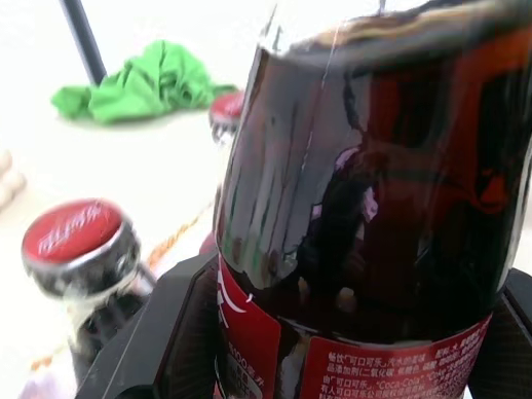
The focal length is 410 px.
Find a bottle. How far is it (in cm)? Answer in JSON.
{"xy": [372, 379], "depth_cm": 5.9}
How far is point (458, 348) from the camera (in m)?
0.062
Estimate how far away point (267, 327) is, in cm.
6.1
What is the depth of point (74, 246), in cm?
11.8
